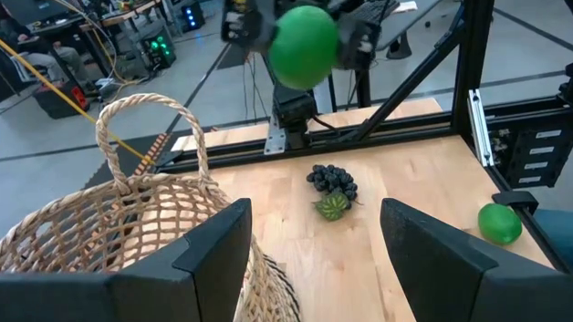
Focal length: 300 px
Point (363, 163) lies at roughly 0.635 m from the camera.
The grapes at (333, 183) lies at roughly 0.546 m from the camera.
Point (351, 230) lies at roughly 0.506 m from the camera.
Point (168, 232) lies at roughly 0.476 m from the camera.
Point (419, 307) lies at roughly 0.080 m from the camera.
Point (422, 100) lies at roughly 0.786 m from the camera.
